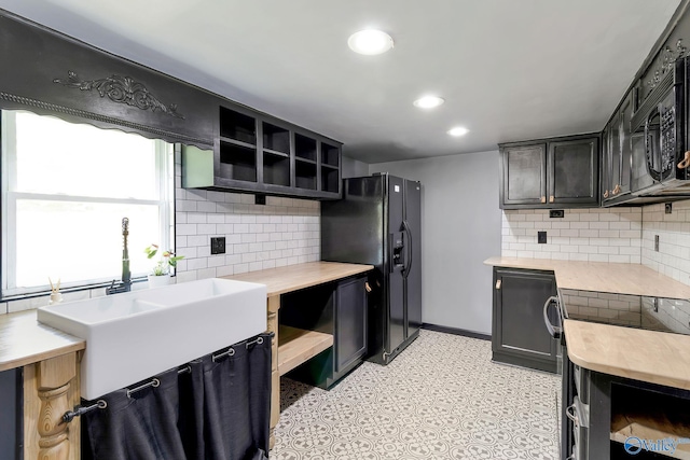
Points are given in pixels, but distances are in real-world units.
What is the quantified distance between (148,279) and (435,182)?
3.26 meters

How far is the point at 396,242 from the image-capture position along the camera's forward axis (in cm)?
324

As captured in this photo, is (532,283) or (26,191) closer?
(26,191)

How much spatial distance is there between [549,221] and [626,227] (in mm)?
618

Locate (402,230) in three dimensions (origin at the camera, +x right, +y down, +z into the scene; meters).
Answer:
(0.58, 0.00, 3.36)

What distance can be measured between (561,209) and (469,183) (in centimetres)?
99

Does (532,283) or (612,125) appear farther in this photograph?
(532,283)

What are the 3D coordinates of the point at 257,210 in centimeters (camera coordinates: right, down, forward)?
(-73, -16, 277)

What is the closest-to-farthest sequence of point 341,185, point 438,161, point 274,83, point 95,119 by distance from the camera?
point 95,119 < point 274,83 < point 341,185 < point 438,161

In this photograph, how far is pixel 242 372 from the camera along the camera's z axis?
1.75 m

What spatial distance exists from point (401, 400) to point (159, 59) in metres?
2.65

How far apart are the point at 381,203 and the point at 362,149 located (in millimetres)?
872

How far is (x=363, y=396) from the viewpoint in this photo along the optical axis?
2.55 m

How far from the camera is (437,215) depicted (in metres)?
4.11

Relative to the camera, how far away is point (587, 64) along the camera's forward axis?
1.67 meters

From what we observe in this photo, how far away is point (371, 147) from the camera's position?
140 inches

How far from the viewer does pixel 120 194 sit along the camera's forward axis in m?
1.96

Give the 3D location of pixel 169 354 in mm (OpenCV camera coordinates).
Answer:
(-753, 538, 1424)

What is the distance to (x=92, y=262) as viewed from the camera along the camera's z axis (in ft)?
6.00

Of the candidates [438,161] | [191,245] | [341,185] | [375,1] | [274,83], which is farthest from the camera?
[438,161]

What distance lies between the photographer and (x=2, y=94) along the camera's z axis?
3.93ft

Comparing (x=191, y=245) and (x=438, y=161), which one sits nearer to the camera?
(x=191, y=245)

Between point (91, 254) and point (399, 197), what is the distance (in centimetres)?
248
